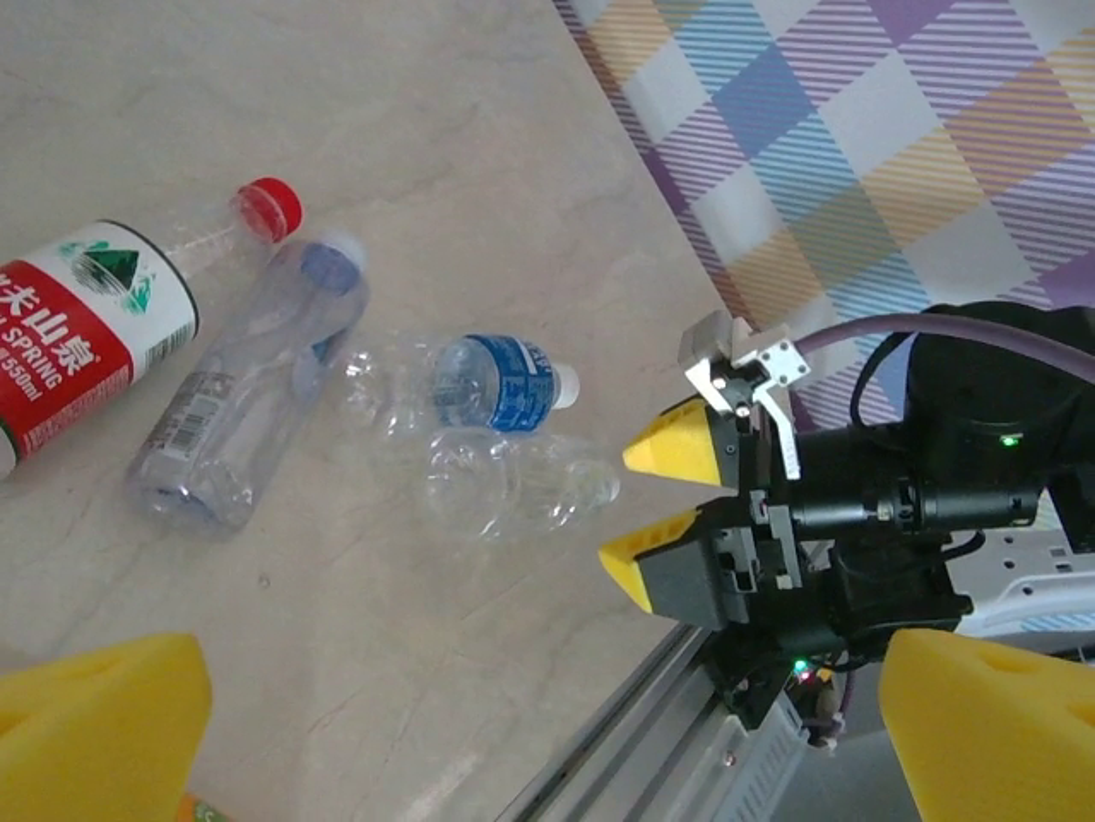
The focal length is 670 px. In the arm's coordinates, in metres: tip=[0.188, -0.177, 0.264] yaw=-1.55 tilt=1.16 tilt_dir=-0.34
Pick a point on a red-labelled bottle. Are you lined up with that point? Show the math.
Red-labelled bottle: pixel (100, 303)
Spot straight below the gripper: (130, 783)
Error right in the picture ≈ -0.071 m
Error up in the picture ≈ 0.155 m
Picture right, in the arm's axes = (cos(yaw), sin(yaw)) = (cos(-1.55), sin(-1.55)) = (0.021, -1.000)
Picture up, in the arm's axes = (-sin(yaw), cos(yaw)) = (1.000, 0.021)
Move = error right × picture right + error up × picture up = -0.071 × (0.021, -1.000) + 0.155 × (1.000, 0.021) = (0.154, 0.074) m
New position = tip + move = (0.188, -0.177) + (0.154, 0.074) = (0.342, -0.103) m
Length of the move = √(0.154² + 0.074²) = 0.171 m
Lined up (within 0.02 m)? 0.171 ≥ 0.02, so no
